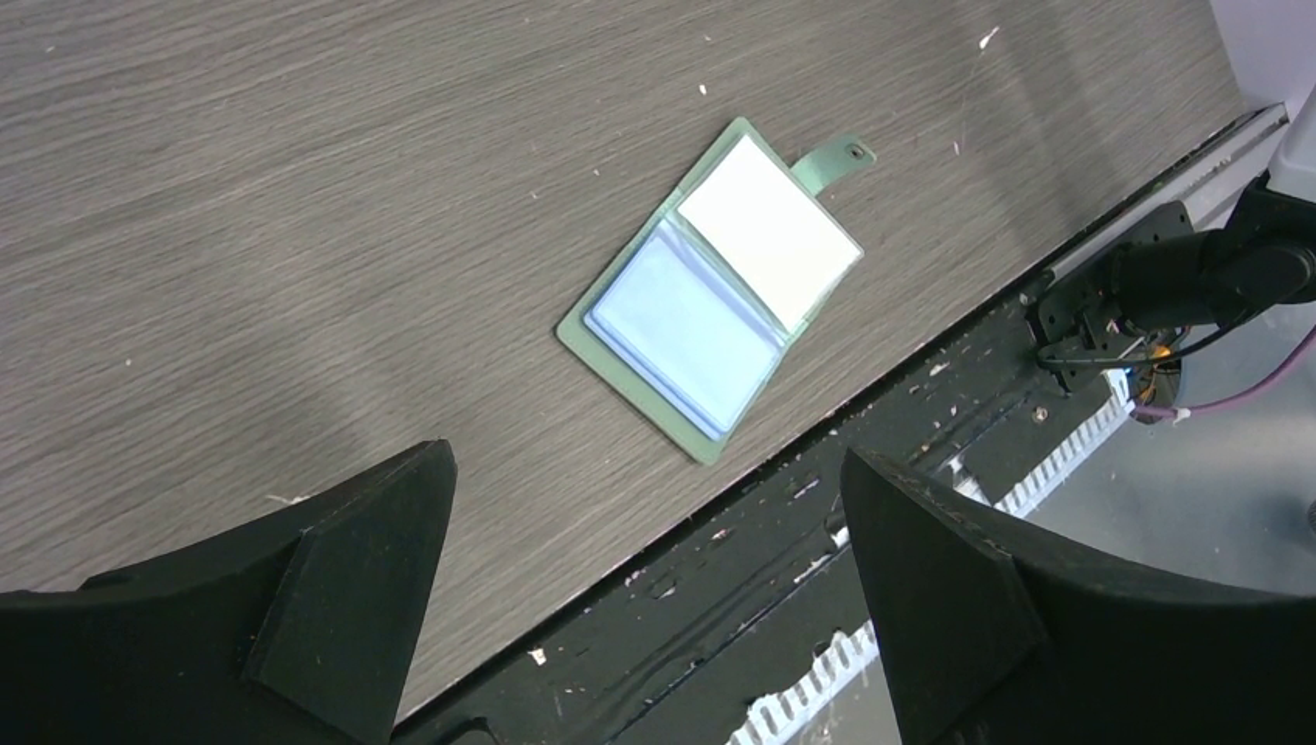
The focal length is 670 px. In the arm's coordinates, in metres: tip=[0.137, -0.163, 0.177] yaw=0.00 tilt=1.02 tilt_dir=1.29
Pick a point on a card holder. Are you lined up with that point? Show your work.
Card holder: pixel (683, 326)
Spot straight below the gripper: (497, 444)
Offset right in the image ≈ 0.089 m
Offset up in the image ≈ 0.057 m
Image right, in the arm's axes = (cos(yaw), sin(yaw)) = (cos(0.00), sin(0.00)) = (1.000, 0.000)
Image up, in the arm's axes = (-sin(yaw), cos(yaw)) = (0.000, 1.000)
Move = offset right × image right + offset up × image up = 0.089 × (1.000, 0.000) + 0.057 × (0.000, 1.000) = (0.089, 0.057) m
New position = tip + move = (0.137, -0.163) + (0.089, 0.057) = (0.226, -0.106) m
Distance to move = √(0.089² + 0.057²) = 0.106 m
Lined up (within 0.02 m)? 0.106 ≥ 0.02, so no
